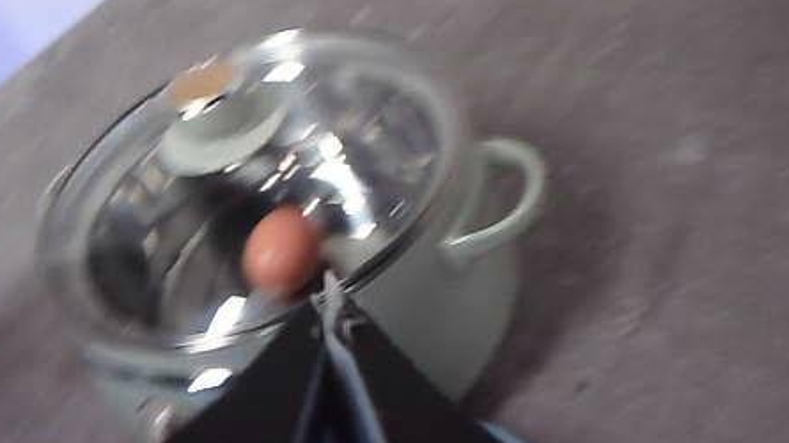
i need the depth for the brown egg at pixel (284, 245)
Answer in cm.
46.2
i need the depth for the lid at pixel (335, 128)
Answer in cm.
51.0
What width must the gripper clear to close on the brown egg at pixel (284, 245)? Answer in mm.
50
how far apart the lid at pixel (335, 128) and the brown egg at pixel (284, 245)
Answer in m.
0.090
